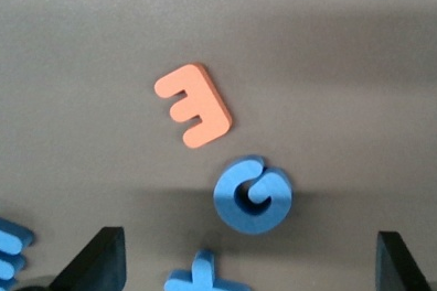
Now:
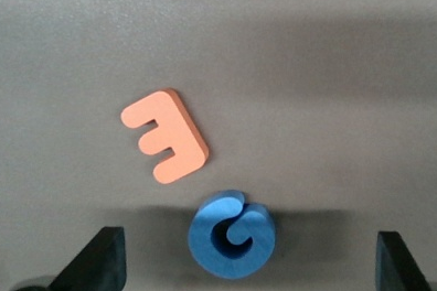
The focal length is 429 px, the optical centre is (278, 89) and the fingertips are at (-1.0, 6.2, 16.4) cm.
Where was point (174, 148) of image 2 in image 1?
[202, 116]
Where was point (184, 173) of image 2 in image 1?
[210, 139]
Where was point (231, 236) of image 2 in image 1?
[252, 196]
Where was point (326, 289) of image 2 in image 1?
[338, 245]
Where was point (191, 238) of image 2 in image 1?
[216, 198]
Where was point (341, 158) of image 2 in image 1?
[352, 127]
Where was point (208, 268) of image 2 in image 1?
[231, 224]
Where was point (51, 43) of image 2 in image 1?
[91, 22]
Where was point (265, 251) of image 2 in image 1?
[282, 210]
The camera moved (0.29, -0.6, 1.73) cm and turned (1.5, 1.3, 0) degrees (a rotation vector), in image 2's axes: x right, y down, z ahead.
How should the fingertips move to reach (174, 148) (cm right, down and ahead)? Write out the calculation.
Same point in image 1: (202, 116)
Lens distortion: small
Corrected for the turn = (202, 116) rotated by (-1.5, -1.3, 0) degrees = (192, 127)
Disparity in y = 127 - 148 = -21 px
Pixels from centre = 127 - 89 = 38 px
Depth = (focal length * move down - pixels from centre * move ahead) / disparity = (429 * (-0.6) - 38 * 1.73) / (-21) = (-257.4 - 65.74) / (-21) = -323.14 / (-21) = 15.4 cm
Right of the camera = (x - centre x) * depth / focal length = (174 - 278) * 15.4 / 429 = -3.7 cm
Down from the camera = (y - centre y) * depth / focal length = (148 - 89) * 15.4 / 429 = 2.1 cm
From the fingertips = (right, down, depth) - fingertips = (-3.7, 2.1, 15.4) - (-1.0, 6.2, 16.4) = (-2.7, -4.1, -1.0) cm
Would the fingertips close on that exact spot? no
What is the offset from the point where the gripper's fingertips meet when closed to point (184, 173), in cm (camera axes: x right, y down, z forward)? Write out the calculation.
Same point in image 1: (210, 139)
Lens distortion: small
Corrected for the turn = (210, 139) rotated by (-1.5, -1.3, 0) degrees = (200, 151)
Disparity in y = 151 - 173 = -22 px
Pixels from centre = 151 - 89 = 62 px
Depth = (focal length * move down - pixels from centre * move ahead) / disparity = (429 * (-0.6) - 62 * 1.73) / (-22) = (-257.4 - 107.26) / (-22) = -364.66 / (-22) = 16.6 cm
Right of the camera = (x - centre x) * depth / focal length = (184 - 278) * 16.6 / 429 = -3.6 cm
Down from the camera = (y - centre y) * depth / focal length = (173 - 89) * 16.6 / 429 = 3.3 cm
From the fingertips = (right, down, depth) - fingertips = (-3.6, 3.3, 16.6) - (-1.0, 6.2, 16.4) = (-2.6, -2.9, 0.2) cm
Would the fingertips close on that exact spot? no
